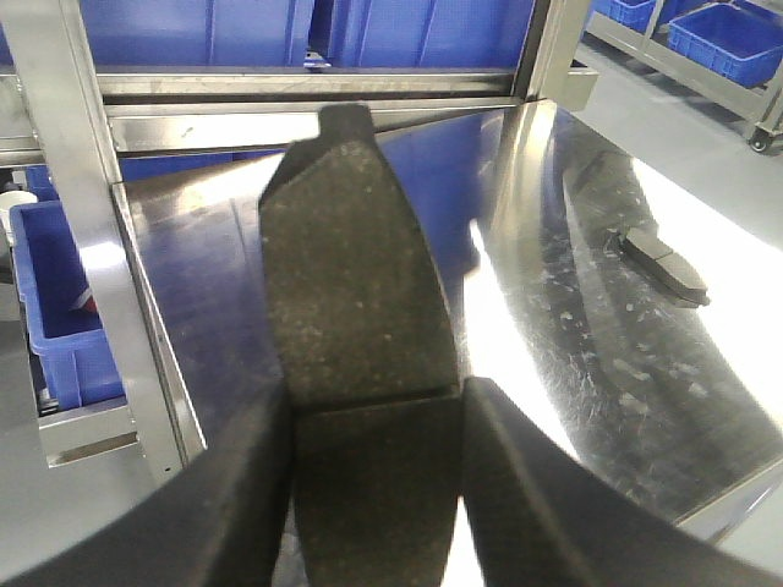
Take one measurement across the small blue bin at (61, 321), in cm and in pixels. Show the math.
Actual size ≈ 36.0 cm
Edges: (23, 205), (89, 404)
Apparent size = √((89 - 23)² + (404 - 205)²) = 210 px
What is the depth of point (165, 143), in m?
0.652
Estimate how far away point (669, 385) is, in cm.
50.0
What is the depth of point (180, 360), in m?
0.480
